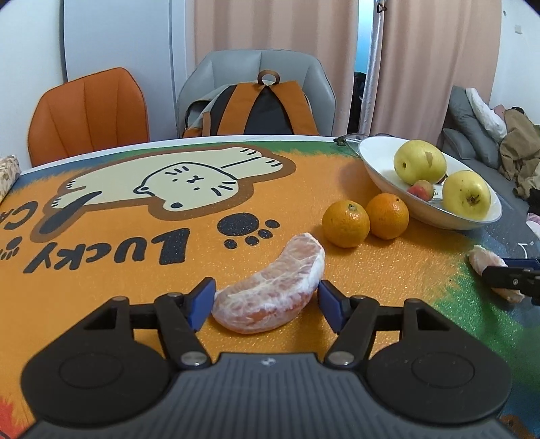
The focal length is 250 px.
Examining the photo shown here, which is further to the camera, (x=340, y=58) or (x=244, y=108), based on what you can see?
(x=340, y=58)

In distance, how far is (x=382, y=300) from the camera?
0.161 m

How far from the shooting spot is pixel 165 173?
0.960 feet

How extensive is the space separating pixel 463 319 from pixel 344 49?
1.525 m

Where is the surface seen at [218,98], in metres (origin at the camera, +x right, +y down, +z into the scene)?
(-0.137, -0.351, 0.626)

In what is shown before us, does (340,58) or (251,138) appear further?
(340,58)

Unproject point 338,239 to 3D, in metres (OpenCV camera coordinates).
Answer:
(0.055, 0.011, 0.189)

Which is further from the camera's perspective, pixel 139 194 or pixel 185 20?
pixel 185 20

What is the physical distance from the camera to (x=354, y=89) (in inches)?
55.61

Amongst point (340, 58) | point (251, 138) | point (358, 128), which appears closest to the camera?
point (251, 138)

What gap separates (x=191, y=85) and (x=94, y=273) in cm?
66.8

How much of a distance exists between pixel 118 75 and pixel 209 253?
89.3 centimetres

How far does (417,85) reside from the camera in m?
1.294

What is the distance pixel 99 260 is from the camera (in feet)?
0.581

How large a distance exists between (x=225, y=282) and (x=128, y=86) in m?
0.871

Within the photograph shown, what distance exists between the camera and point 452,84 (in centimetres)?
131.7

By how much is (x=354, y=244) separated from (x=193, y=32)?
51.13 inches

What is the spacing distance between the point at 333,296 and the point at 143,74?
3.307ft

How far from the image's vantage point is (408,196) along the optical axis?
0.201 meters

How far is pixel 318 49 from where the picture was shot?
1.149m

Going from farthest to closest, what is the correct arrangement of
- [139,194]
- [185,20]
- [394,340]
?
[185,20] → [139,194] → [394,340]

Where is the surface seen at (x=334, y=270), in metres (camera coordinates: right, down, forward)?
(0.050, 0.034, 0.183)

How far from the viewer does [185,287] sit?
16.5cm
